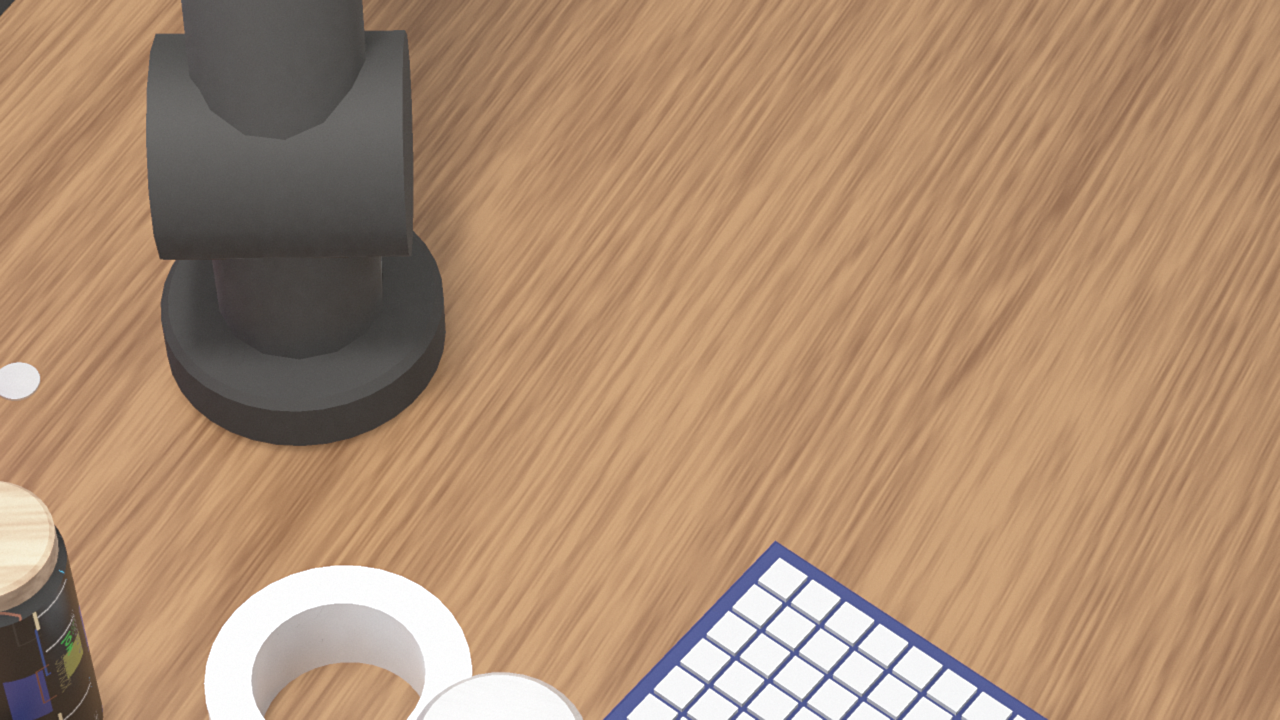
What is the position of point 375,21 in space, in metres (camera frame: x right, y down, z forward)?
(-0.141, -0.181, 1.672)

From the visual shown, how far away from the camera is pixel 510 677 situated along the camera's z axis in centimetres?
128.5

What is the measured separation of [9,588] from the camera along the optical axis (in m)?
1.265

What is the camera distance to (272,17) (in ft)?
4.364

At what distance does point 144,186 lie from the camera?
159.7 centimetres

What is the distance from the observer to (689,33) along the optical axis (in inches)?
65.70

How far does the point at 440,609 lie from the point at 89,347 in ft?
0.864

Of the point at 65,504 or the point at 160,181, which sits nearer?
the point at 160,181

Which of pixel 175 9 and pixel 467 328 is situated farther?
pixel 175 9

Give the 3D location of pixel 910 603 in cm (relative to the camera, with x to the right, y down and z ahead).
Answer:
(12.5, 11.2, 144.2)

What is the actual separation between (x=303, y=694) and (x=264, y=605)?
53mm

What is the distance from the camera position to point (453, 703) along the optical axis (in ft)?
4.188

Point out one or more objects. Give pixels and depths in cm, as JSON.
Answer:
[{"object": "coin", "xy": [18, 381], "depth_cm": 151.5}]

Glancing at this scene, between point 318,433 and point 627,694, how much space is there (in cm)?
20.6

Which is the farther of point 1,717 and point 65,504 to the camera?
point 65,504

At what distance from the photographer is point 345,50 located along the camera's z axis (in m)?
1.363

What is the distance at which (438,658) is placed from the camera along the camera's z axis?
136.4 centimetres

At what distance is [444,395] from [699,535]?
14.7cm
